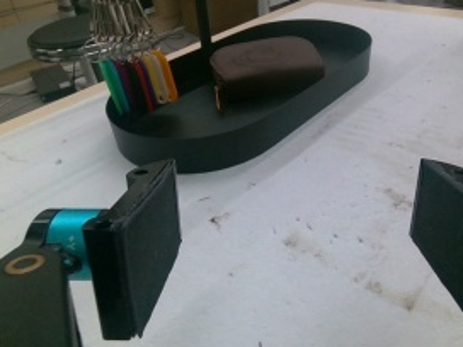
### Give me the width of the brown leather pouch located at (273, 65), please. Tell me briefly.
The brown leather pouch located at (273, 65): about 105 millimetres.

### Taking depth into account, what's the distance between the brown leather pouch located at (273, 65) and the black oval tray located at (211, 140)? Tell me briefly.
I get 135 millimetres.

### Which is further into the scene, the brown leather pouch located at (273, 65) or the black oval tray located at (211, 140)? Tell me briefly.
The brown leather pouch is further away.

